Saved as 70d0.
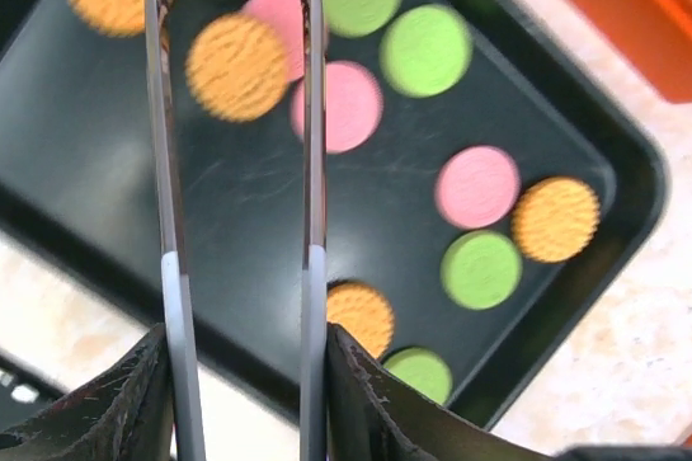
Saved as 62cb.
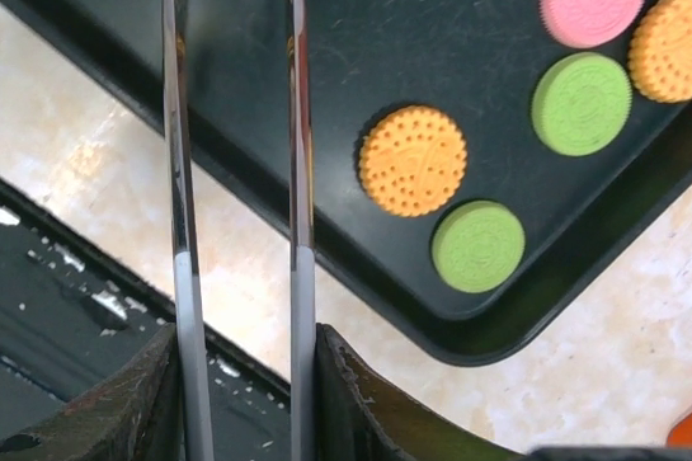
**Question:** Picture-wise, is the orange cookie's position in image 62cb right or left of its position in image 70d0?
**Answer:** right

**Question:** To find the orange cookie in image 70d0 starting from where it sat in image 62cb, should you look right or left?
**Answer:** left

